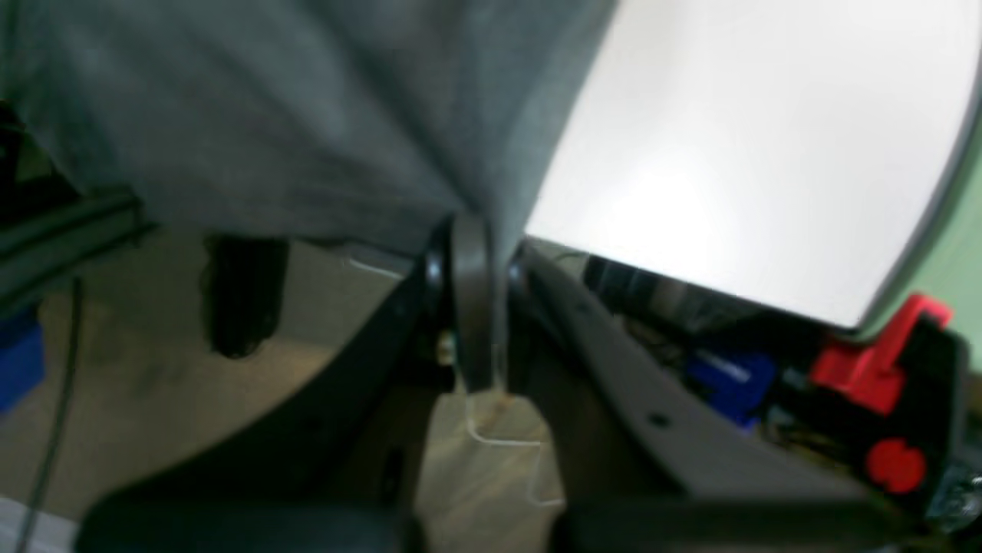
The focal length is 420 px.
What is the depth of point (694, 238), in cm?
15.6
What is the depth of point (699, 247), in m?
0.158
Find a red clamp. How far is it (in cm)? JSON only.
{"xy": [882, 369], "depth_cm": 18.8}
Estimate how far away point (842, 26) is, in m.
0.139
